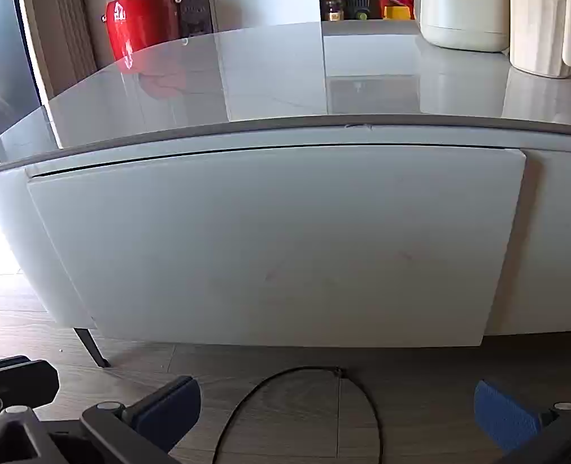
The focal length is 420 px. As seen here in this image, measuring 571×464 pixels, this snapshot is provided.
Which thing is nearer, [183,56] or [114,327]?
[114,327]

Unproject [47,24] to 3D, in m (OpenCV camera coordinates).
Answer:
(-0.885, -0.774, 1.241)

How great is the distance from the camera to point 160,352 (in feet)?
2.047

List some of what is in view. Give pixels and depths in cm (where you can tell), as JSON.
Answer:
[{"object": "black cable", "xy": [380, 434]}, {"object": "cream tub", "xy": [461, 11], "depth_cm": 42.7}, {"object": "red bin", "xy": [139, 22], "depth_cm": 124.8}, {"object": "cream jug", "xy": [545, 22], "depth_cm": 33.0}]

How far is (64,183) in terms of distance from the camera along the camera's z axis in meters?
0.344

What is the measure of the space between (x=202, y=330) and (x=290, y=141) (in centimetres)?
22.9

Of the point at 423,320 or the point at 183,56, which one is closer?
the point at 423,320

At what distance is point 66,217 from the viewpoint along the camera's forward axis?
369 mm

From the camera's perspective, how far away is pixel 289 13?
1515 millimetres

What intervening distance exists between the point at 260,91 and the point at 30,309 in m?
0.712

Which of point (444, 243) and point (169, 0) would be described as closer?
point (444, 243)

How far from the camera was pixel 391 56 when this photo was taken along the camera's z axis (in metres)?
0.437

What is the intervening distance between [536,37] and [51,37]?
1549mm

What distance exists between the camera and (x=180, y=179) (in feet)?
1.070

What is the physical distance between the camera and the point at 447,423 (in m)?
0.464

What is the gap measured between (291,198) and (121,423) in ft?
0.839

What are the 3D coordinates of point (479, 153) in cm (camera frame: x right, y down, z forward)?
(13.6, -5.9, 27.8)

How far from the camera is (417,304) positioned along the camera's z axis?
36.8cm
